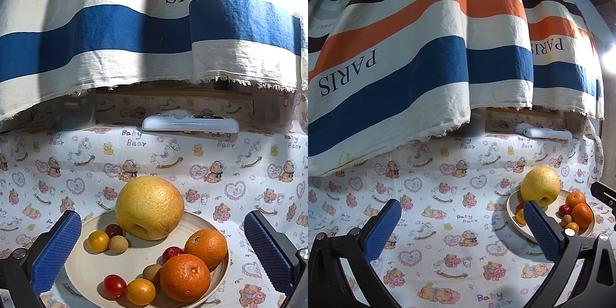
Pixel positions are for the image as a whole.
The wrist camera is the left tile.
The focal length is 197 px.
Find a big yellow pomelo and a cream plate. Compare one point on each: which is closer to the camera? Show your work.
Big yellow pomelo: pixel (149, 207), depth ≈ 22.2 cm
Cream plate: pixel (86, 272), depth ≈ 18.6 cm
Compare the depths: 18.6 < 22.2
Closer: cream plate
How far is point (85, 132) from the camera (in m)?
0.29
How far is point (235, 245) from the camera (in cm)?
24.6
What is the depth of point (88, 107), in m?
0.31
